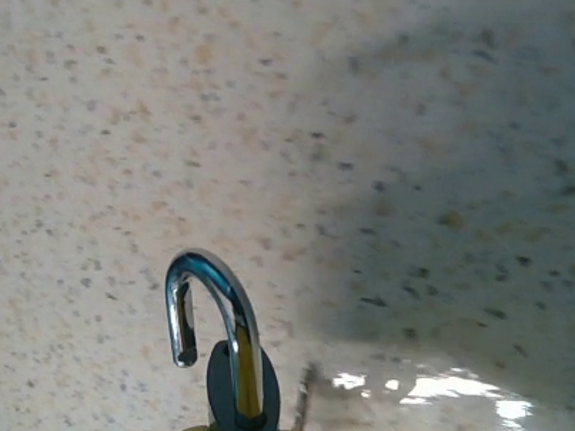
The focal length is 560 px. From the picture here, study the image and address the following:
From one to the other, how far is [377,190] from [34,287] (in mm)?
135

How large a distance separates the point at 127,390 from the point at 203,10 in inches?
4.42

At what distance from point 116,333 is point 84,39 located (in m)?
0.083

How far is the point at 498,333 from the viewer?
96mm

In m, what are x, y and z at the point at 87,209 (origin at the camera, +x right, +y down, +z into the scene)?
(-0.057, -0.002, 0.157)

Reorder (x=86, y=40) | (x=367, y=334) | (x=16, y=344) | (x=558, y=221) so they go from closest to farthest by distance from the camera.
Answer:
(x=558, y=221) < (x=367, y=334) < (x=86, y=40) < (x=16, y=344)

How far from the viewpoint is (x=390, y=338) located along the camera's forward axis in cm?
10.9

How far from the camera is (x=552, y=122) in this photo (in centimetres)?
8.5

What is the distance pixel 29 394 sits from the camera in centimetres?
20.8

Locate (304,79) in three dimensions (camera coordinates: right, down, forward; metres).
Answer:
(0.003, -0.025, 0.108)

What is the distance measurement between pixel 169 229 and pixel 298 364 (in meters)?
0.047

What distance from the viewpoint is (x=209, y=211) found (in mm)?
129

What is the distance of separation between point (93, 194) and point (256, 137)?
0.061m

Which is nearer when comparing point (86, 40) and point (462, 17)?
point (462, 17)

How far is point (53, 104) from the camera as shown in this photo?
0.510 ft

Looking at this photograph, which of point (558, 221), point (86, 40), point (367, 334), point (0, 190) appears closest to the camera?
point (558, 221)

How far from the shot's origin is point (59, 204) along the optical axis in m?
0.166

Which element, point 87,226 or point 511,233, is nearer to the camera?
point 511,233

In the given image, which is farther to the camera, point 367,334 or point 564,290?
point 367,334

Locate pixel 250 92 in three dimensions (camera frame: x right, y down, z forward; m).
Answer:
(-0.008, -0.025, 0.116)

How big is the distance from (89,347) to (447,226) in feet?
0.411

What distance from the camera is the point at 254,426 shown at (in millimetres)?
82

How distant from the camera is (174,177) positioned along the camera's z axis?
0.438ft
